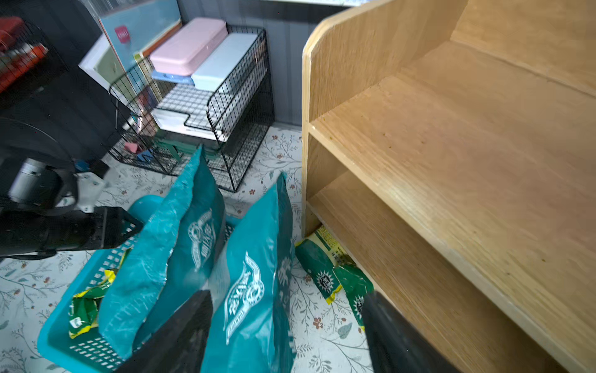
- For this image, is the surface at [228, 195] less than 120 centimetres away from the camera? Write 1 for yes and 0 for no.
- 1
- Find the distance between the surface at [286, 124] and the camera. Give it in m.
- 0.683 metres
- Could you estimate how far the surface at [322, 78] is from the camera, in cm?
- 18.5 centimetres
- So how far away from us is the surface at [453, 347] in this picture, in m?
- 0.231 metres
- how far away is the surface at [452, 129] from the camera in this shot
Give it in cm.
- 19.9 centimetres
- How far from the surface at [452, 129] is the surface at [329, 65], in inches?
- 5.2 inches
